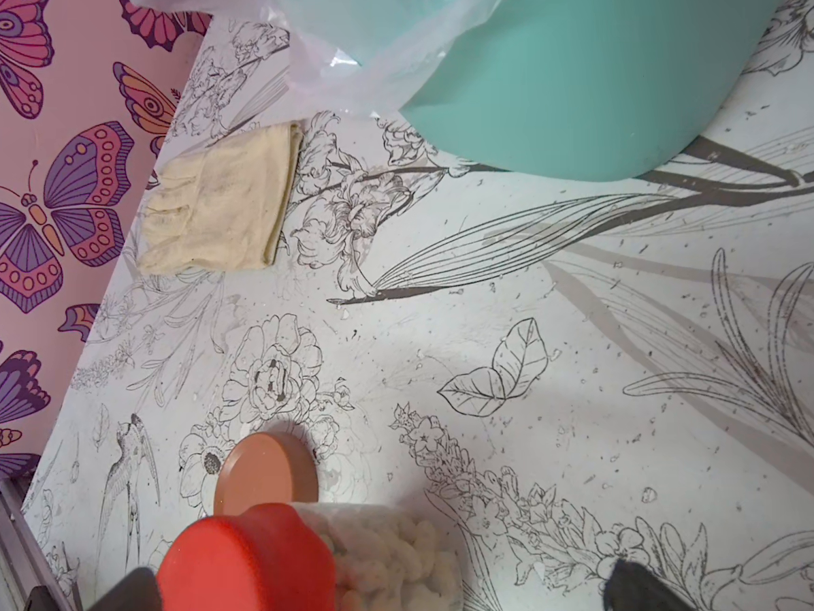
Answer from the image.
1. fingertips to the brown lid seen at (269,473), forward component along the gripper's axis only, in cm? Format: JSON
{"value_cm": 17.2}
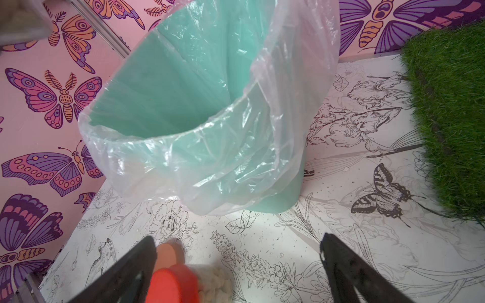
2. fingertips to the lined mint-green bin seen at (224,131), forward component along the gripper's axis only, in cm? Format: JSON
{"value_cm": 2.7}
